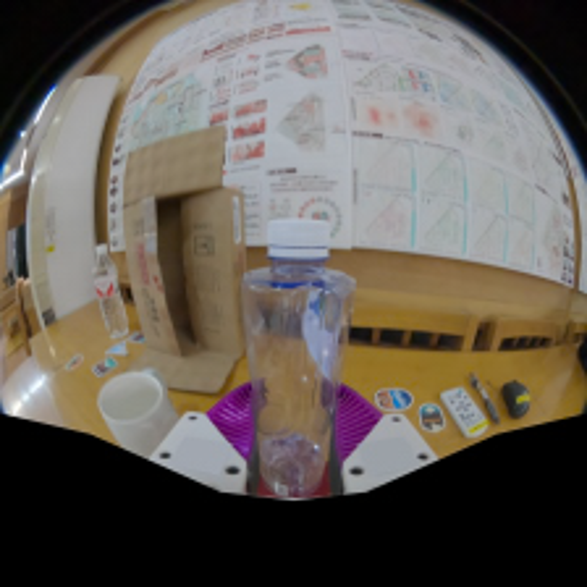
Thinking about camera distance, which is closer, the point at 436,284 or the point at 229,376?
the point at 229,376

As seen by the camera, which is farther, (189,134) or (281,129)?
(281,129)

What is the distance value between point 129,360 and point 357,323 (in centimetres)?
49.1

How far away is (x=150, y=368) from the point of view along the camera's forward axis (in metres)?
0.349

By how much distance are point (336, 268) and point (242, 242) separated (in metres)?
0.199

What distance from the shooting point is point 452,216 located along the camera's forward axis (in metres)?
0.356

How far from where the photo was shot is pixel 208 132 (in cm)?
27.3

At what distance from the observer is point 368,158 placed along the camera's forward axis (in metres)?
0.371

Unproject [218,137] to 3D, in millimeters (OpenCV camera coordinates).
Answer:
(-114, -236, 276)

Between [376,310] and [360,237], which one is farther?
[376,310]

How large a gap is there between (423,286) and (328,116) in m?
0.408

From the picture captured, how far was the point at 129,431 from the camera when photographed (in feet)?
0.431

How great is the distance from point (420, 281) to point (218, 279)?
394 millimetres

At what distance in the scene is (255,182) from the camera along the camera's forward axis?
44.5 centimetres

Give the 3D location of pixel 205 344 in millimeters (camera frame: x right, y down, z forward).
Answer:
(-176, 103, 426)

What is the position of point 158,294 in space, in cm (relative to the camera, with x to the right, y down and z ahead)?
(-23.3, 0.4, 34.6)

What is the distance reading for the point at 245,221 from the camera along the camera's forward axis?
443mm

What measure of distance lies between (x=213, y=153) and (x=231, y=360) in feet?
1.150

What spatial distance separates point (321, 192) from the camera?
1.368 ft

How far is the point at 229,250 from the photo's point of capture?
34.6cm

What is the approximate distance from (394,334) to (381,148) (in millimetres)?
403
